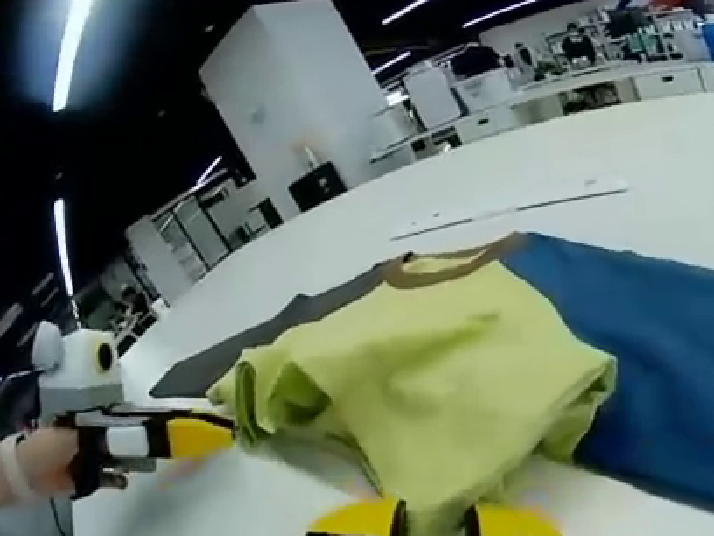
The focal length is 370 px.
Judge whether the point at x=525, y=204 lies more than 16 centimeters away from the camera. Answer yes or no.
Yes
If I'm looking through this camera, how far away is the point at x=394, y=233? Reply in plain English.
Around 50.1 centimeters.
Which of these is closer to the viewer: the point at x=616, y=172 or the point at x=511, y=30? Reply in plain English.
The point at x=616, y=172.
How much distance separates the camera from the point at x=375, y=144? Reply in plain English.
268.5 centimeters, roughly.
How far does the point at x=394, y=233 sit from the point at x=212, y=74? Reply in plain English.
That's roughly 333.9 centimeters.
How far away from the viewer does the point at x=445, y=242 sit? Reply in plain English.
Approximately 37.6 centimeters.
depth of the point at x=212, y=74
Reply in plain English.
About 292.5 centimeters from the camera.
